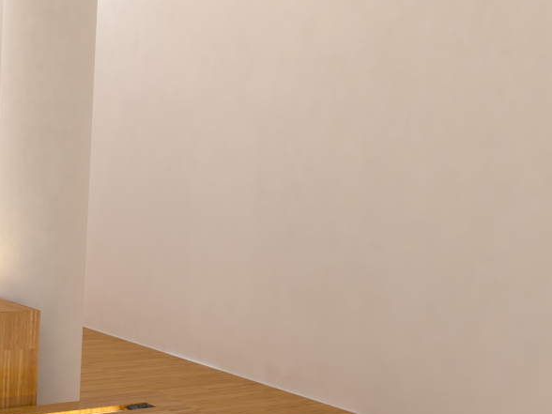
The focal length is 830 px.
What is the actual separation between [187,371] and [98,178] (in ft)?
7.67

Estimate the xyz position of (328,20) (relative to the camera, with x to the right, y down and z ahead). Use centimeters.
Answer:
(30, -107, 478)

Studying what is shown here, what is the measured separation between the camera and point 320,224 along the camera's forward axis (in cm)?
475

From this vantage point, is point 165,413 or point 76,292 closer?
point 165,413

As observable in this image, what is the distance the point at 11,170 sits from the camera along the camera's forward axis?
12.6 ft

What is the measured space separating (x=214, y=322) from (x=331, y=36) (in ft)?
6.77

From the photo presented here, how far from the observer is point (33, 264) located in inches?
150

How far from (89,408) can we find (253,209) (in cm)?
219

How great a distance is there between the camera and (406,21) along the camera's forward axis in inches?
168

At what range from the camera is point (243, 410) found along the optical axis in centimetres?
438

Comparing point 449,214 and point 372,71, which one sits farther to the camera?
point 372,71

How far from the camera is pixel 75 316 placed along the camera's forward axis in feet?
13.0

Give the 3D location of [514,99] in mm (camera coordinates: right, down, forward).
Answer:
(1070, -483, 3714)

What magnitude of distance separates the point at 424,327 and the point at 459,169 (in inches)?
31.3

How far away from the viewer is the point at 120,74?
684cm

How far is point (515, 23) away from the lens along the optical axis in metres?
3.73

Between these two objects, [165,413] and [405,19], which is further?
[405,19]

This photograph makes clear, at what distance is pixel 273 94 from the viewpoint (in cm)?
516

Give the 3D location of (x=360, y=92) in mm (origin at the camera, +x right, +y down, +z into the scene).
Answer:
(462, -621, 4528)

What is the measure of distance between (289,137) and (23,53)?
1.73 meters

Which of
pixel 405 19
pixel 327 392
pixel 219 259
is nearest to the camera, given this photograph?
pixel 405 19

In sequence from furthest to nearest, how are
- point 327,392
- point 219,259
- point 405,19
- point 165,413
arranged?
point 219,259 > point 327,392 > point 405,19 > point 165,413

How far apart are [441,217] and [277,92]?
156cm
